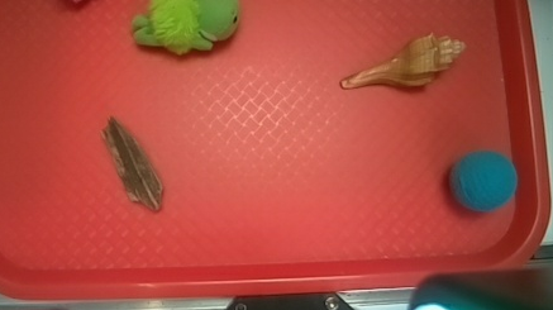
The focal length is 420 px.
To grasp the wood chip @ (133, 165), the gripper must open about 2.4 cm.
In the real world, the longest dimension of the wood chip @ (133, 165) is about 7.1 cm.
The camera is separated from the wood chip @ (133, 165) by 27.8 cm.
Along the camera's viewing axis, the green plush toy @ (187, 17) is 25.8 cm out.
